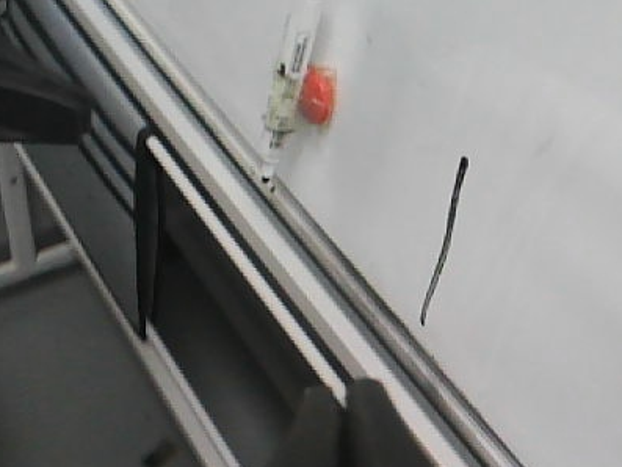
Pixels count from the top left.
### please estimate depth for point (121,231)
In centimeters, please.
~76.2 cm

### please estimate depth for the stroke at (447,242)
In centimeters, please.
~35.1 cm

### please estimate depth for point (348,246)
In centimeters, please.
~42.7 cm

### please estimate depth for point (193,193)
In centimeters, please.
~59.8 cm

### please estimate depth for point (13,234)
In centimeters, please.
~130.3 cm

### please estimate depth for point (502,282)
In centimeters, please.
~32.8 cm

